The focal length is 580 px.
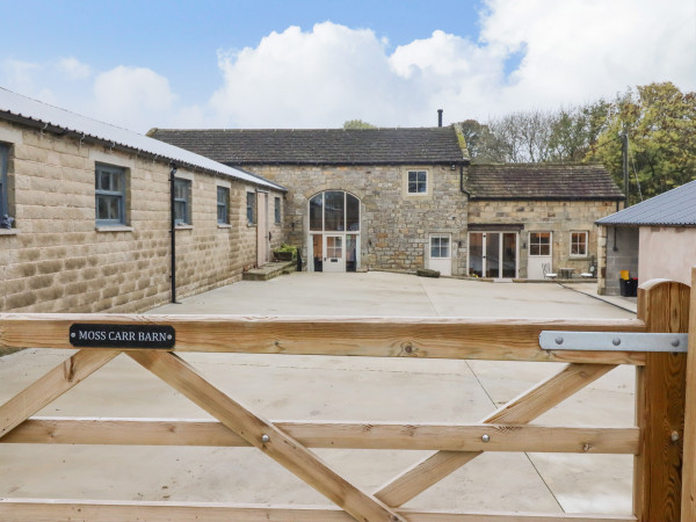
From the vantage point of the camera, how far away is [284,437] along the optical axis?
2133 mm

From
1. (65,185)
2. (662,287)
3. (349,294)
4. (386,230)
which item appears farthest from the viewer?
(386,230)

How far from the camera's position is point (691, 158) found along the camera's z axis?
29.9 m

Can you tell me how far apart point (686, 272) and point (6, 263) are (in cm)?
1219

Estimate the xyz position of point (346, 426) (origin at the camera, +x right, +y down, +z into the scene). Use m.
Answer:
(-0.01, 0.62, 2.19)

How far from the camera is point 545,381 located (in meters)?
2.05

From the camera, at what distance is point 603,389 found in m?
6.62

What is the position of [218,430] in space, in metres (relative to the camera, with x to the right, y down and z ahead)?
(-0.48, 0.63, 2.17)

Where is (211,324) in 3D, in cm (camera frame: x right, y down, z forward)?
(-49, 23, 212)

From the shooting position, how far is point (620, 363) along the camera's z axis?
2.00 metres

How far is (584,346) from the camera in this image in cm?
202

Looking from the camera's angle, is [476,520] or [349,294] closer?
[476,520]

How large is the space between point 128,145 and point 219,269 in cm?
599

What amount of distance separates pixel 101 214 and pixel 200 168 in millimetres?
4320

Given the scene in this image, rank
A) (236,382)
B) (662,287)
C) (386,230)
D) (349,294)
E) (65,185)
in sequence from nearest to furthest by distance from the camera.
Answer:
(662,287), (236,382), (65,185), (349,294), (386,230)

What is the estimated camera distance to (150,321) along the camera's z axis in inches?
82.7

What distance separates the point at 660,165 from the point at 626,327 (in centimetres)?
3267

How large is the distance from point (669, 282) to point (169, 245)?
11.6 m

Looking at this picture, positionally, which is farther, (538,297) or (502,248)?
(502,248)

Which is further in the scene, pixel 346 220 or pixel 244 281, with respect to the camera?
pixel 346 220

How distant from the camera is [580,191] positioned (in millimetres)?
24109

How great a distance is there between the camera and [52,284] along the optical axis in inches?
325

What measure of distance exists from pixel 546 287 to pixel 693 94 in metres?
19.3
